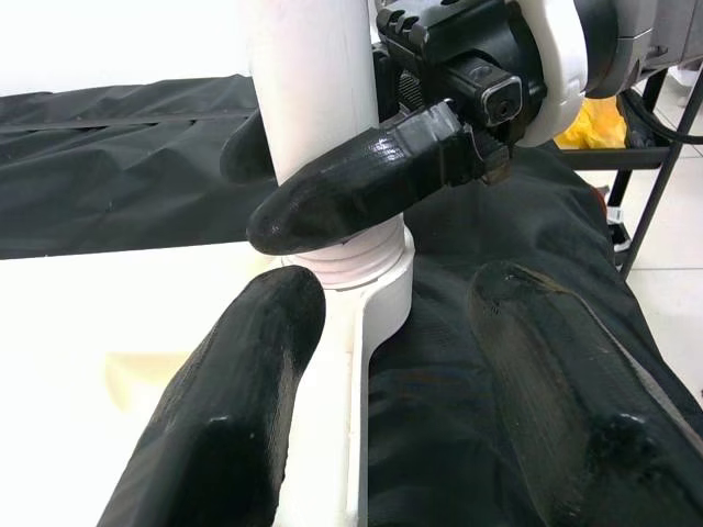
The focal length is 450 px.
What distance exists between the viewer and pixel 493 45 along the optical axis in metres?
0.136

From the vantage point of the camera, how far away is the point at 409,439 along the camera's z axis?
149 mm

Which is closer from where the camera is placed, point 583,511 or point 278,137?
point 583,511

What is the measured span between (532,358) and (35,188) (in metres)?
0.353

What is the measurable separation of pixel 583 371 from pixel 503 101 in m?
0.093

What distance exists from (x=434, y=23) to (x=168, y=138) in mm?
275

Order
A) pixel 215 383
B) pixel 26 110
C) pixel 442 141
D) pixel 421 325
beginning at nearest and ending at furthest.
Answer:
pixel 215 383 → pixel 442 141 → pixel 421 325 → pixel 26 110

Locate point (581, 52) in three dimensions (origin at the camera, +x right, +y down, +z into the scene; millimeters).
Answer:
(70, -65, 137)

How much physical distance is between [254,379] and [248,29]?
4.34 inches

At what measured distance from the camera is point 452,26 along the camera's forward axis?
13.5 centimetres

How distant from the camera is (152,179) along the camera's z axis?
0.302 m

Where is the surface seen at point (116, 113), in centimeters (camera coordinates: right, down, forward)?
(-22.0, -13.8, 40.7)

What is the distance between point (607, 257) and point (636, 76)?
8.3 cm

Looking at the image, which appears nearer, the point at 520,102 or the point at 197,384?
the point at 197,384

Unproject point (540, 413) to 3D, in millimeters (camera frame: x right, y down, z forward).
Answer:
(28, 22, 67)

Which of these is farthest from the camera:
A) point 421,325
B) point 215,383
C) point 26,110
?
point 26,110

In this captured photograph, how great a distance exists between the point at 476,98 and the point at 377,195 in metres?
0.039

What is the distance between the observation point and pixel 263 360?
65 mm

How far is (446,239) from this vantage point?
227 mm

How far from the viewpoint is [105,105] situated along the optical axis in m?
0.425

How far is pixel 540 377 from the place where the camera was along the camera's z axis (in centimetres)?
6.7

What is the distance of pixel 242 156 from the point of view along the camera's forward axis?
0.199 metres

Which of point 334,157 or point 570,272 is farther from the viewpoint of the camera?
point 570,272
